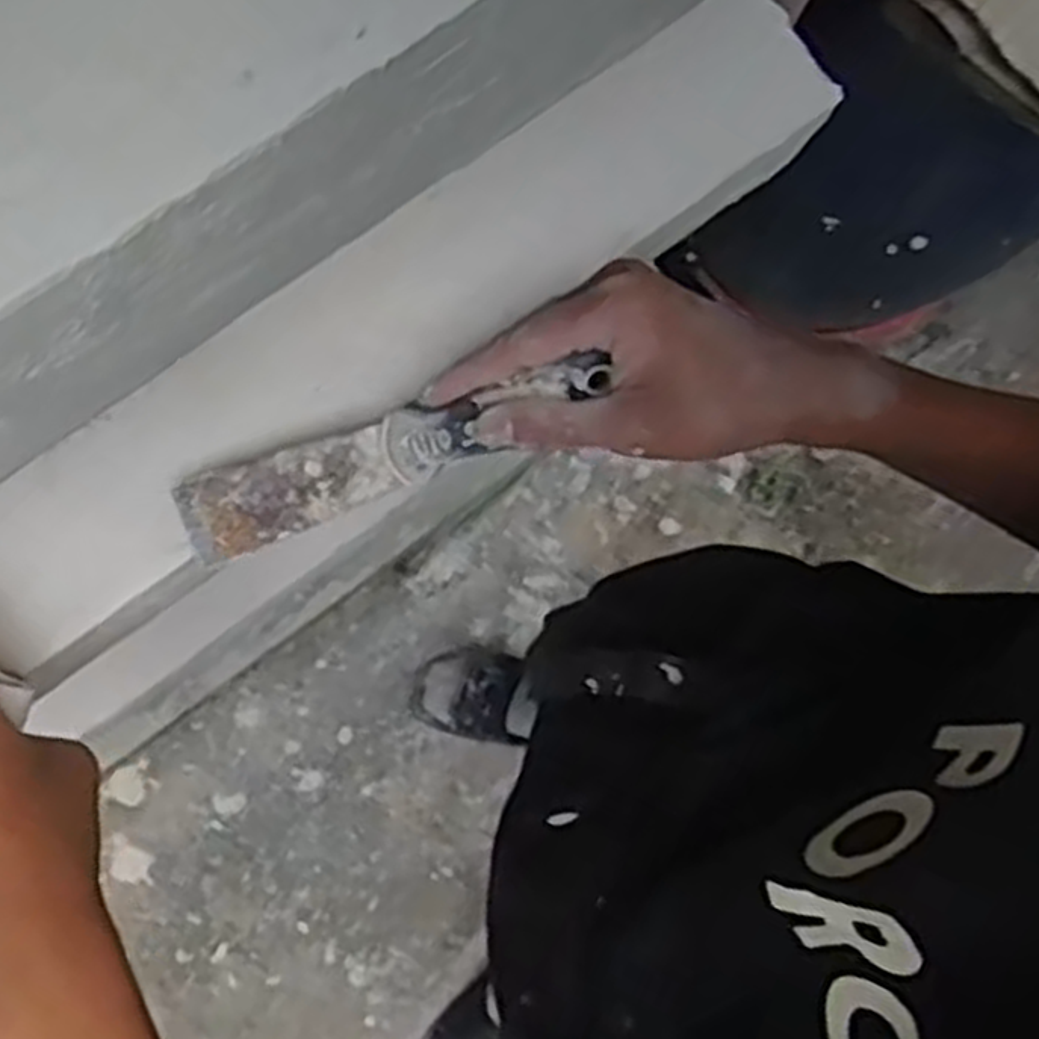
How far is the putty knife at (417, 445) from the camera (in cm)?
46.4
